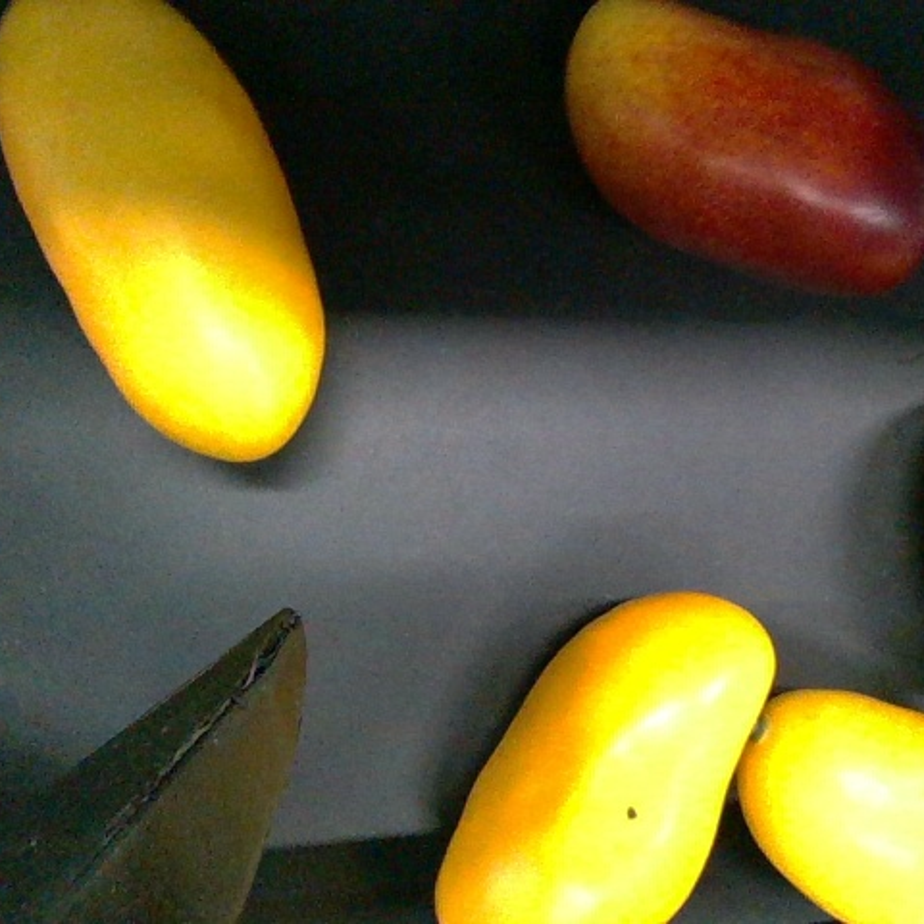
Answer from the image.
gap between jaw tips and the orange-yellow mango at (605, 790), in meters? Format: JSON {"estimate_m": 0.093}
